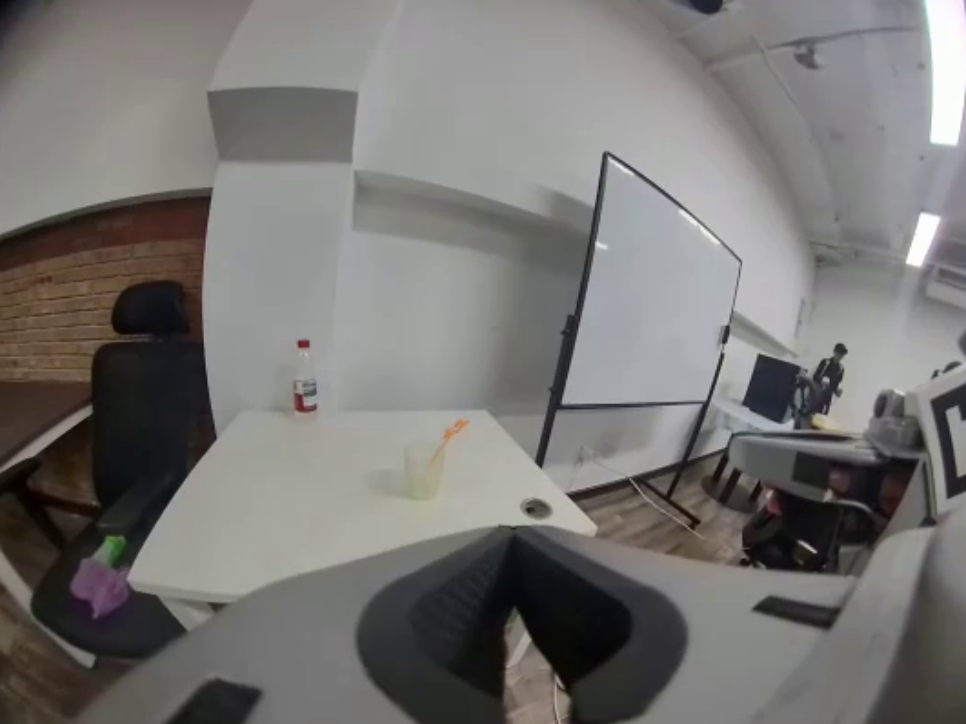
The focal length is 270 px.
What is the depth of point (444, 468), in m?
0.598
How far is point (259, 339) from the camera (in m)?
0.609
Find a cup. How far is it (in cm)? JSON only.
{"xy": [421, 455], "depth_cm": 51.1}
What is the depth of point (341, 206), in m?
0.579
